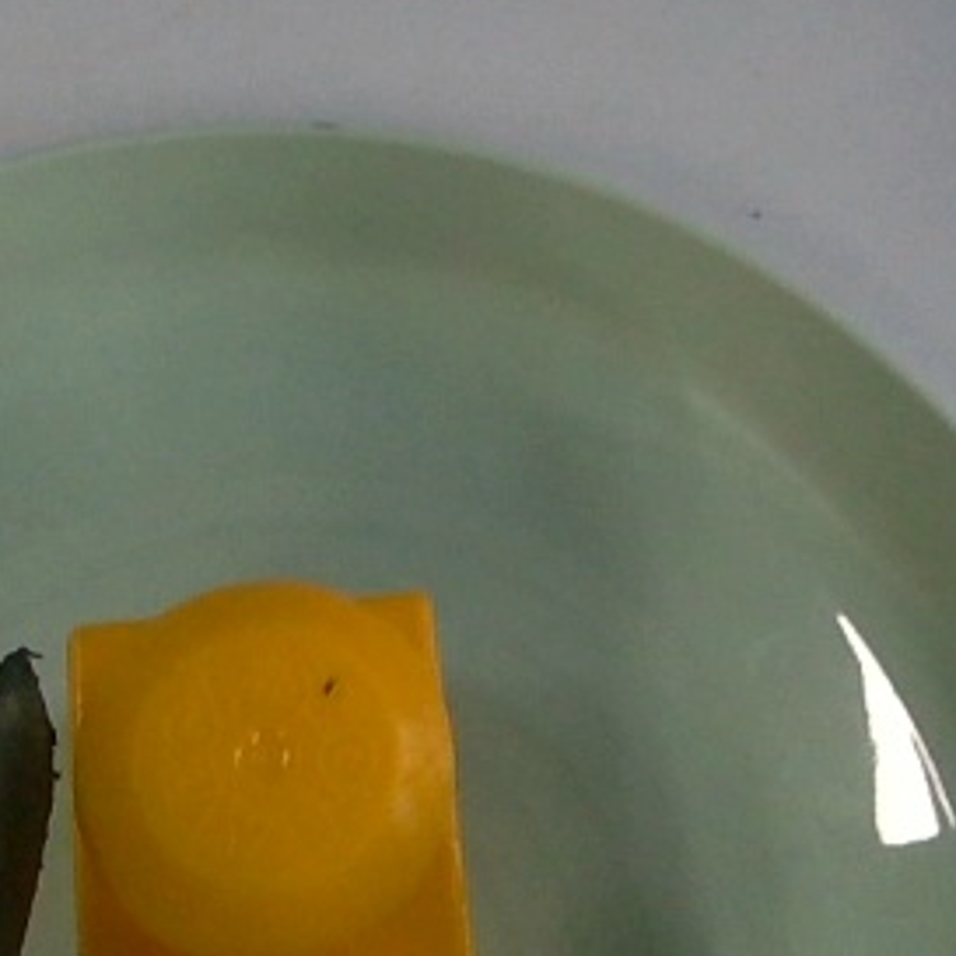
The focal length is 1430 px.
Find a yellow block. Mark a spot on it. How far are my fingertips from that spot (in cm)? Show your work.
Where the fingertips would meet: at (624, 758), depth ≈ 10.0 cm
Yellow block: at (274, 926), depth ≈ 9.2 cm
Ahead = object depth - fingertip depth = 9.2 - 10.0 = -0.8 cm
Right of the fingertips ≈ -2.3 cm
Down from the fingertips ≈ 0.9 cm
Straight-line distance = √(ahead² + right² + down²) = √((-0.8)² + (-2.3)² + 0.9²) = 2.6 cm
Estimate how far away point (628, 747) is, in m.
0.152
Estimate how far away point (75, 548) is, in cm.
15.3
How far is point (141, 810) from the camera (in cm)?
9.3
